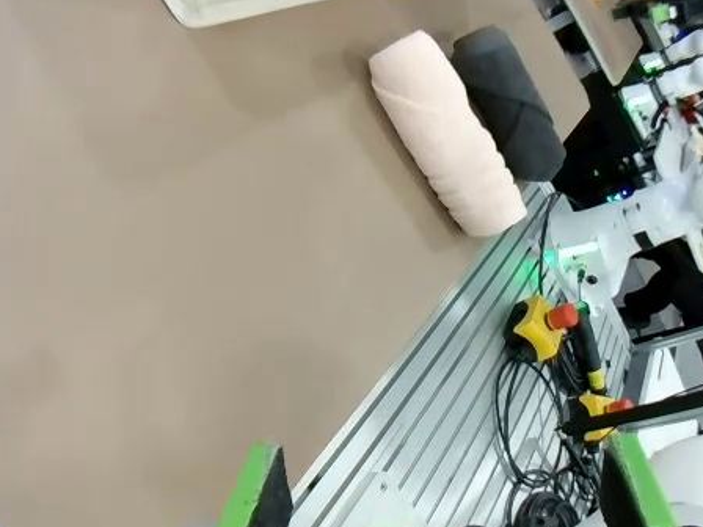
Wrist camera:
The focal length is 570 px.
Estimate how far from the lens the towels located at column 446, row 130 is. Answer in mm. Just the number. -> 522
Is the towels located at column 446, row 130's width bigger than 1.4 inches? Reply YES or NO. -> YES
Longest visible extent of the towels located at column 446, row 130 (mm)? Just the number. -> 211
